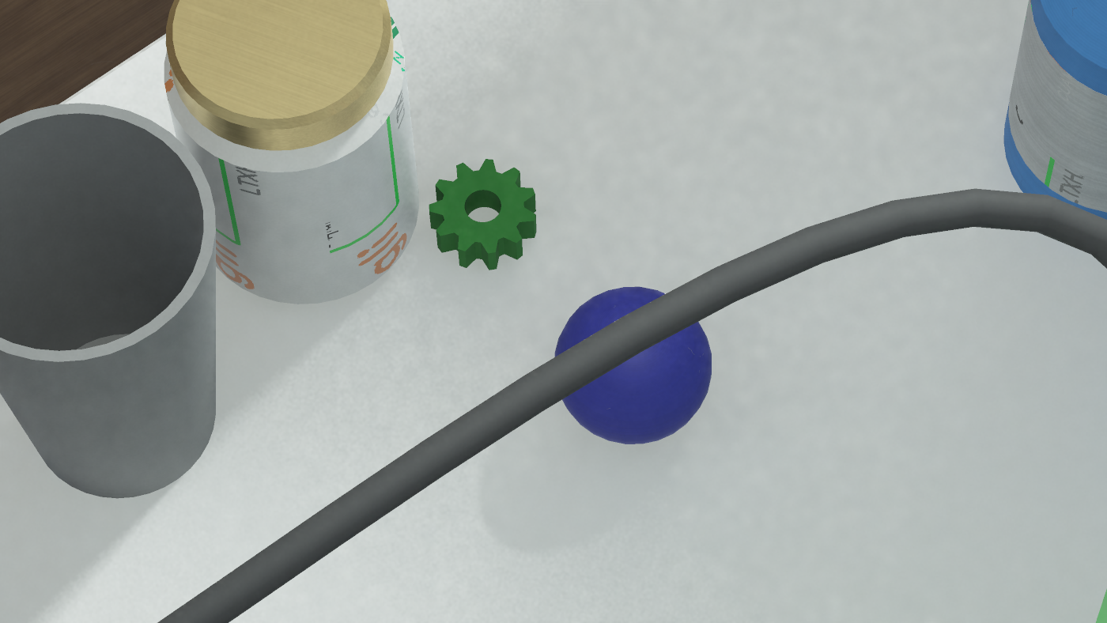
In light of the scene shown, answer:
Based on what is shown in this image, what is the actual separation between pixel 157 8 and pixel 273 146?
673mm

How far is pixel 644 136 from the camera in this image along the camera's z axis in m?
1.017

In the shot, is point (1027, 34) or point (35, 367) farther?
point (1027, 34)

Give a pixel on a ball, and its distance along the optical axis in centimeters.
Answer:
(642,382), 94.0 centimeters

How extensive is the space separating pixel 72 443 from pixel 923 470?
0.757 feet

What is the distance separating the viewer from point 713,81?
1.025m

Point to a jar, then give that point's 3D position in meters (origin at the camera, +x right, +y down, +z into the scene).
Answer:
(297, 139), at (-0.066, -0.044, 0.911)

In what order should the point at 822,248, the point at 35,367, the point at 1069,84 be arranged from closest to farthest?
the point at 822,248 → the point at 35,367 → the point at 1069,84

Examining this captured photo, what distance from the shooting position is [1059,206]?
0.756 m

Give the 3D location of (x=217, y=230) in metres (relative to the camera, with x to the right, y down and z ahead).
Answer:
(-0.092, -0.022, 0.966)

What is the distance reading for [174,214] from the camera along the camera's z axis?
92.0 centimetres

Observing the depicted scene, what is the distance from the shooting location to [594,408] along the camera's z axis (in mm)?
946

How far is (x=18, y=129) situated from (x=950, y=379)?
0.876 ft

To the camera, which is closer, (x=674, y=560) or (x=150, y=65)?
(x=674, y=560)

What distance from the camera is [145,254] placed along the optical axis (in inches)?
37.38

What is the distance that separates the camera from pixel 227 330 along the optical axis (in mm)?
991

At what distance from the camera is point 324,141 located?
3.004ft

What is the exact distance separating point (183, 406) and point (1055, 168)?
24.9cm

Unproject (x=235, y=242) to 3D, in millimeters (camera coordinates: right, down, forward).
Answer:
(-87, -19, 964)
